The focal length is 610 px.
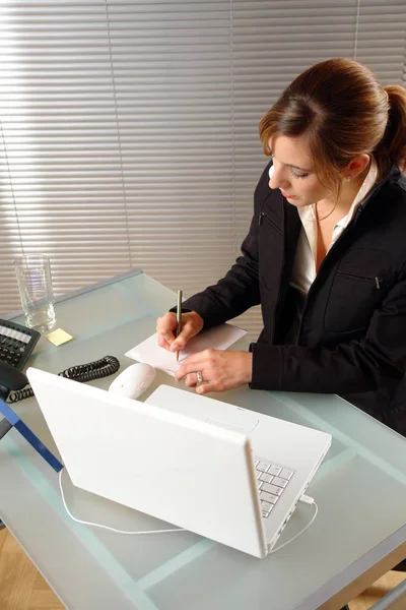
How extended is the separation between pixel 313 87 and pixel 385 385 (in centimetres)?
64

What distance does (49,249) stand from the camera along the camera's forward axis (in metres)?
2.56

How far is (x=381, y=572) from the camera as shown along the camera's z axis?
902 millimetres

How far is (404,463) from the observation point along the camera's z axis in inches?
41.8

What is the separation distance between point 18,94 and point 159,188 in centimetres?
62

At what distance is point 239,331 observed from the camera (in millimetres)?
1438

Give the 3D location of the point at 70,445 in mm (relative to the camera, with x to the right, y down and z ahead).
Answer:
(-203, 215, 941)

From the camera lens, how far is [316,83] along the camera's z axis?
45.9 inches

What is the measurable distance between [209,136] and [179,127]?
121mm

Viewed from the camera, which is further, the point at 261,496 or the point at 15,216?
the point at 15,216

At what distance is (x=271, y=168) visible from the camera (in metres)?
1.41

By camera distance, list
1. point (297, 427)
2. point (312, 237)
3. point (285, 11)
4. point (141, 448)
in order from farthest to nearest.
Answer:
point (285, 11) → point (312, 237) → point (297, 427) → point (141, 448)

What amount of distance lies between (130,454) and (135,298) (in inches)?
31.5

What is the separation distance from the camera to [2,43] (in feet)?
7.16

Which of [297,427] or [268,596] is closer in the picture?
[268,596]

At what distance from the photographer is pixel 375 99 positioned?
1166mm

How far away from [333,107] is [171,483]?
2.45 feet

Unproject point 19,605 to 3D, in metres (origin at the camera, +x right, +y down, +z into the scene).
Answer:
(-0.50, 0.82, 1.68)

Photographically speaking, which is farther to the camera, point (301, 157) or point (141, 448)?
point (301, 157)

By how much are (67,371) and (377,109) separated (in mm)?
814

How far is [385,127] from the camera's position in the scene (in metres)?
1.22

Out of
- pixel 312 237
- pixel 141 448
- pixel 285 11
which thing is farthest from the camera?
pixel 285 11

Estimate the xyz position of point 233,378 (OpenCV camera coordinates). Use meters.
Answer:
(0.06, 0.14, 1.21)
